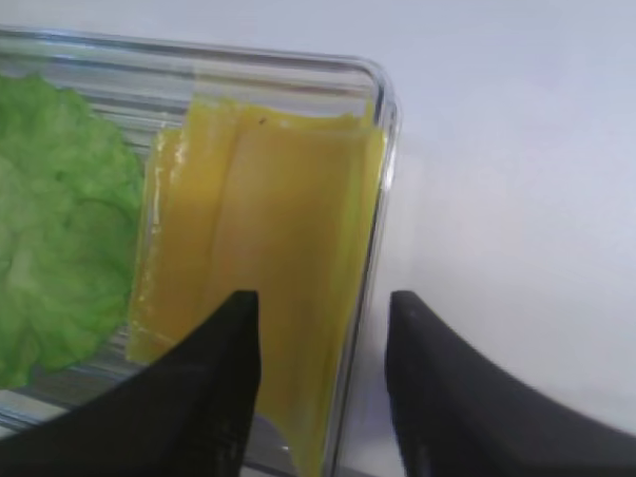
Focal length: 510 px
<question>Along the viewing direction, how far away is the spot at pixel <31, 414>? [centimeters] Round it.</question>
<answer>I'd estimate 21cm.</answer>
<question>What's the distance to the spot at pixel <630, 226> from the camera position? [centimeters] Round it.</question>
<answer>I'd estimate 18cm.</answer>
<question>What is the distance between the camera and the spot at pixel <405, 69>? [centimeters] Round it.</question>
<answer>19cm.</answer>
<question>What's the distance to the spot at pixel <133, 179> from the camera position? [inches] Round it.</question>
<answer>Maybe 8in.</answer>
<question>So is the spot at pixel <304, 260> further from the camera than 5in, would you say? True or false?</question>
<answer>True</answer>
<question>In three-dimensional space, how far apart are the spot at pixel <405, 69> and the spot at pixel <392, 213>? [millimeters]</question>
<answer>About 55mm apart.</answer>
